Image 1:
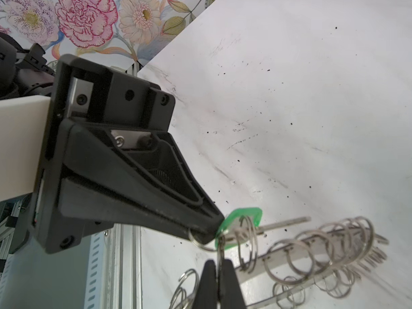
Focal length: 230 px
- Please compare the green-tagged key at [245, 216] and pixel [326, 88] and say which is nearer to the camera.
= green-tagged key at [245, 216]
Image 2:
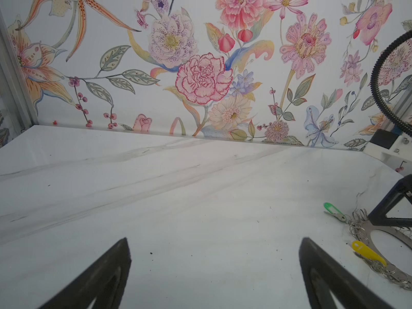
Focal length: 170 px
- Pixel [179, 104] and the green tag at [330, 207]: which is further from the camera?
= pixel [179, 104]
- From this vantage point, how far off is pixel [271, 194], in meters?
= 0.386
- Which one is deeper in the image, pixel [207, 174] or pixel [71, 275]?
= pixel [207, 174]
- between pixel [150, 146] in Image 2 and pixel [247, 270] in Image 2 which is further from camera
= pixel [150, 146] in Image 2
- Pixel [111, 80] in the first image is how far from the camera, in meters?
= 0.134
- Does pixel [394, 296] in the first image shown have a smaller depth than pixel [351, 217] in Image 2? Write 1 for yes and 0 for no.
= 1
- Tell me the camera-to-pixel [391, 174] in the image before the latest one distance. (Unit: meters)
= 0.198
